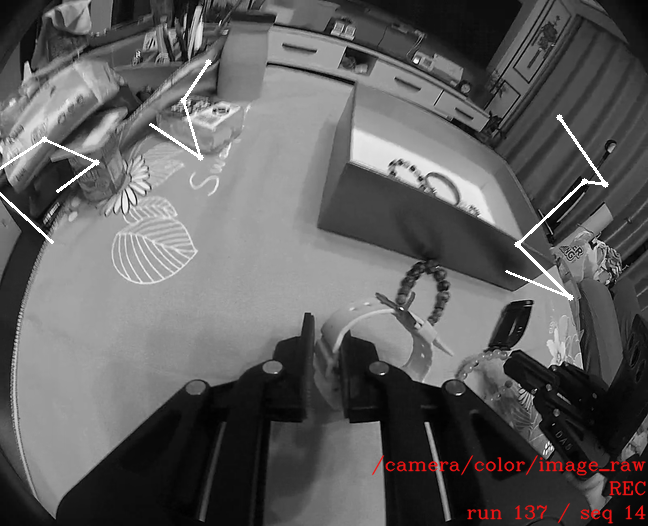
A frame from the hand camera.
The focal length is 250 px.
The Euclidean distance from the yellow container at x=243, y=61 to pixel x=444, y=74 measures 218 cm.
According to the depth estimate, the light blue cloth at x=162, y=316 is 14 cm from the camera.
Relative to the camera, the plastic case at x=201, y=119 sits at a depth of 20 cm.
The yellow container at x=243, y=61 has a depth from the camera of 24 cm.
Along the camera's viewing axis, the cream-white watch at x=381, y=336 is 18 cm out.
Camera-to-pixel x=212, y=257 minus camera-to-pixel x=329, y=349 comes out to 7 cm.
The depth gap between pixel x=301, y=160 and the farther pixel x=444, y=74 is 129 cm.
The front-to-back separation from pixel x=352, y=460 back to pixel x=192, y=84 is 10 cm.
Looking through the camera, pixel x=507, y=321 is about 21 cm away.
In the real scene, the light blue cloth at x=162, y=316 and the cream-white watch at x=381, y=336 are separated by 16 cm, point to point.
